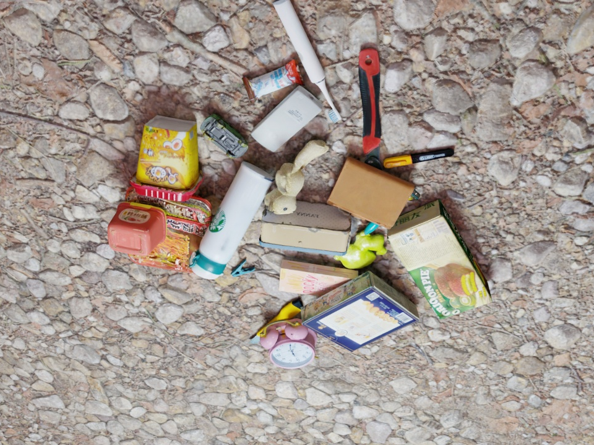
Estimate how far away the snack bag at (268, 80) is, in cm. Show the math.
Edge pixels: (246, 89), (299, 71)
Real size across the view: about 9.3 cm
Apparent size = sqrt((299 - 246)^2 + (89 - 71)^2) = 56 px
Focal length: about 570 px
Depth = focal length * real size / apparent size = 570 * 9.3 / 56 = 94.7 cm
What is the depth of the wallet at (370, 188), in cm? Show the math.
Edge pixels: (336, 179), (402, 210)
Real size across the view: about 13.2 cm
Apparent size = sqrt((402 - 336)^2 + (210 - 179)^2) = 73 px
Depth = focal length * real size / apparent size = 570 * 13.2 / 73 = 103.1 cm
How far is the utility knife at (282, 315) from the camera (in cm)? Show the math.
Edge pixels: (250, 338), (303, 305)
Real size across the view: about 13.9 cm
Apparent size = sqrt((303 - 250)^2 + (338 - 305)^2) = 62 px
Depth = focal length * real size / apparent size = 570 * 13.9 / 62 = 127.8 cm
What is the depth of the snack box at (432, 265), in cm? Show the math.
Edge pixels: (407, 211), (465, 311)
Real size across the view: about 22.3 cm
Apparent size = sqrt((465 - 407)^2 + (311 - 211)^2) = 116 px
Depth = focal length * real size / apparent size = 570 * 22.3 / 116 = 109.6 cm
